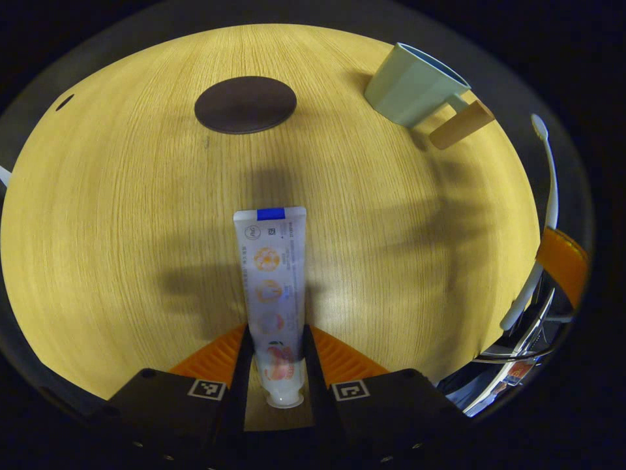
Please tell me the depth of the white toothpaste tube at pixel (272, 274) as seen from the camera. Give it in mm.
109 millimetres

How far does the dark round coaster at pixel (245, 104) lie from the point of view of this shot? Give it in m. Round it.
0.15 metres

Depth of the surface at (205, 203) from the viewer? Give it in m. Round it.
0.14 metres

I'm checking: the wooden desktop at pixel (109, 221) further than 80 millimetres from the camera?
Yes

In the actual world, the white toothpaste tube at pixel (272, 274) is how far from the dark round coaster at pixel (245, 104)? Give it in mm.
165 millimetres

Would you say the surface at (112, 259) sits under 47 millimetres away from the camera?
No

